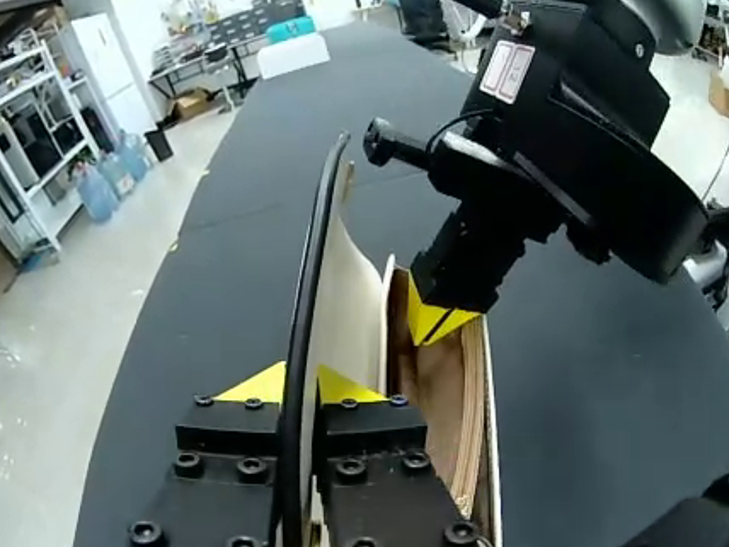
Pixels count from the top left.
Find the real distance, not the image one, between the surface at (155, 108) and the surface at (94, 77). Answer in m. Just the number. 1.29
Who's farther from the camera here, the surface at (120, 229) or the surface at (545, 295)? surface at (120, 229)
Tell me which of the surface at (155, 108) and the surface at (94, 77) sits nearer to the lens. surface at (94, 77)
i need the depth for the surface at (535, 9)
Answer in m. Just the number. 0.10
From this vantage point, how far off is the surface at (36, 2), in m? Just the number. 2.23
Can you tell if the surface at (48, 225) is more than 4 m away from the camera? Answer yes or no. no
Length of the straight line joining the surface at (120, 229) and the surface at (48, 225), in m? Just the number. 1.02
